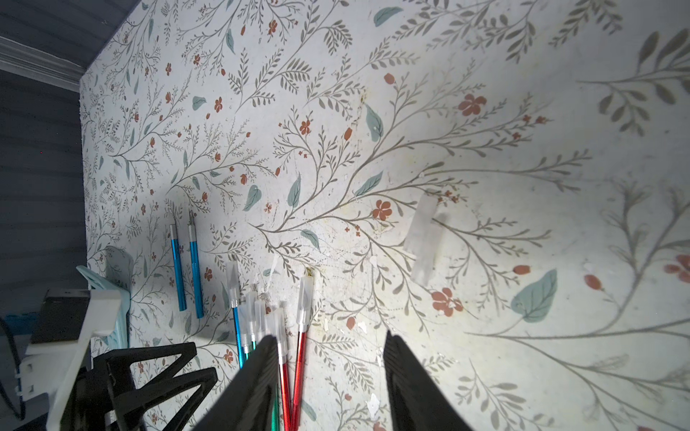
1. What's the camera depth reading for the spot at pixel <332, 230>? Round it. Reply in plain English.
The depth is 22 cm.
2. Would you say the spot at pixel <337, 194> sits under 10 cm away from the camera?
No
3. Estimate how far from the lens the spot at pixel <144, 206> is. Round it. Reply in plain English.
About 40 cm.
